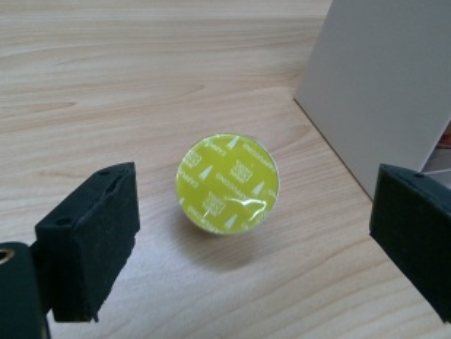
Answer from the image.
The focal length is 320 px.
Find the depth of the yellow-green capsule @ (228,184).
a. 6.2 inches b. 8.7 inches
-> a.
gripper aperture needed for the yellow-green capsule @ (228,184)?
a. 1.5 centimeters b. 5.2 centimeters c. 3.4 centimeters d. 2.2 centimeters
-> b.
